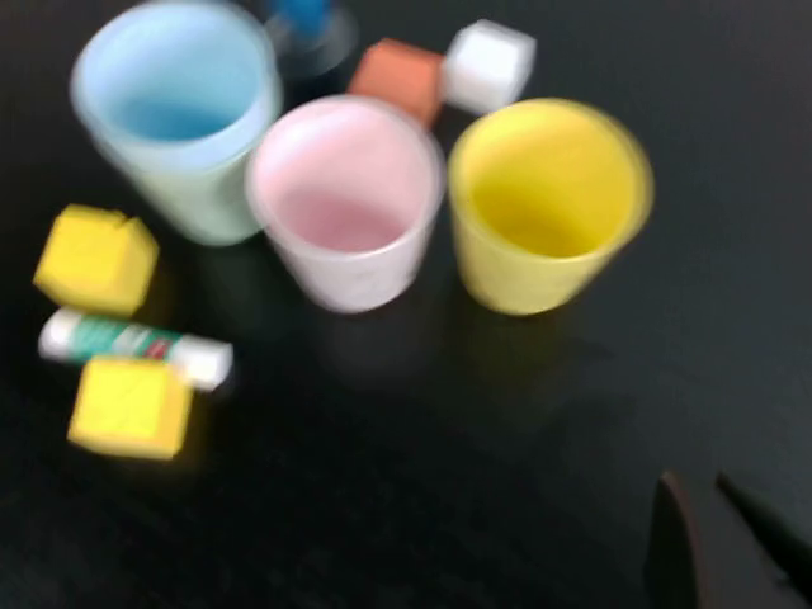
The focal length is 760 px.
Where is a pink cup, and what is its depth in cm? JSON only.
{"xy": [345, 184], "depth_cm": 36.6}
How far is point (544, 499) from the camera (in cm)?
34.8
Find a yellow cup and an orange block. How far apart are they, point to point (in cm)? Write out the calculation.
Yellow cup: at (551, 187), depth ≈ 37.4 cm
Orange block: at (399, 72), depth ≈ 39.2 cm
Gap in the image plane ≈ 9.6 cm
Depth gap = 39.2 − 37.4 = 1.8 cm
Straight-line distance = √(gap in the image plane² + depth gap²) = √(9.6² + 1.8²) = 9.8 cm
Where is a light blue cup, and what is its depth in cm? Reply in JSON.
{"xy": [175, 94], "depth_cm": 33.4}
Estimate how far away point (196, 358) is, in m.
0.359
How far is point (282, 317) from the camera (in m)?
0.378
